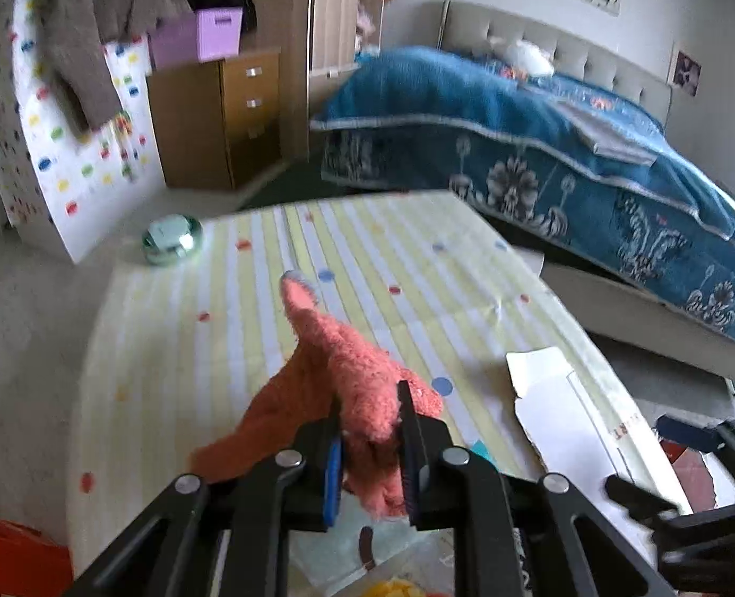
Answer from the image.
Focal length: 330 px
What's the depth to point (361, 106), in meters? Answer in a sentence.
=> Point (361, 106) sits 0.406m from the camera.
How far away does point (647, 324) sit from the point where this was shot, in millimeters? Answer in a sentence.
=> The distance between the lens and point (647, 324) is 562mm.
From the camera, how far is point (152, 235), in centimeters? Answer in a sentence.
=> In this image, the depth of point (152, 235) is roughly 27.2cm.
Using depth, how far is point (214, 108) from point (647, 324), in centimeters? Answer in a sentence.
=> Point (214, 108) and point (647, 324) are 150.9cm apart.
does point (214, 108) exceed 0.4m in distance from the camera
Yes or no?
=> Yes.
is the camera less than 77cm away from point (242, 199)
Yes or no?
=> No.
